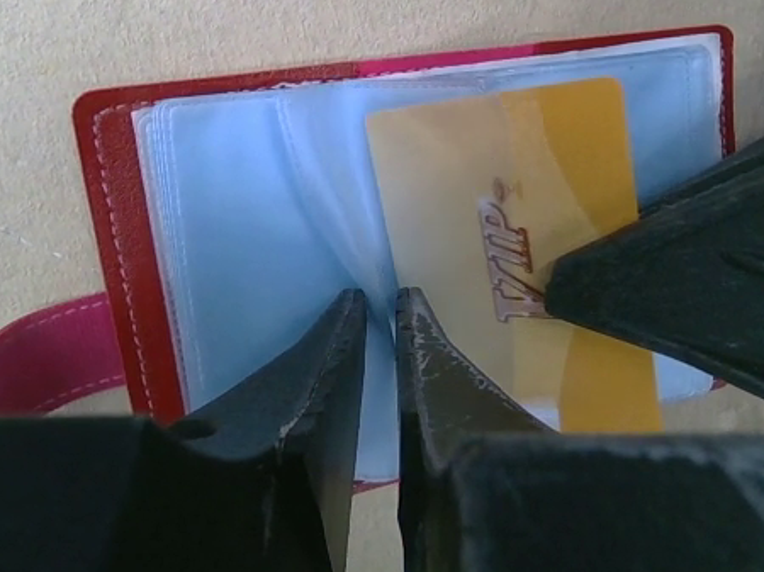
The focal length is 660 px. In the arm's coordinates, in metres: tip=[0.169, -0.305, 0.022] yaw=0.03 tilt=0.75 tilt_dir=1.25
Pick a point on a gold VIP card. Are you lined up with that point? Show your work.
Gold VIP card: at (499, 182)
Spot straight below the gripper: (376, 300)
Error right in the image: about 0.030 m
Error up in the image: about 0.026 m
Image right, in the arm's axes = (cos(yaw), sin(yaw)) = (cos(0.03), sin(0.03)) = (1.000, 0.030)
Image up, in the arm's axes = (-sin(yaw), cos(yaw)) = (-0.030, 1.000)
Move = error right * image right + error up * image up = 0.030 * (1.000, 0.030) + 0.026 * (-0.030, 1.000) = (0.029, 0.027) m
Target = tip + move = (0.169, -0.305) + (0.029, 0.027) = (0.198, -0.278) m
Distance to move = sqrt(0.029^2 + 0.027^2) = 0.040 m
Lined up (within 0.02 m)? 0.040 >= 0.02, so no
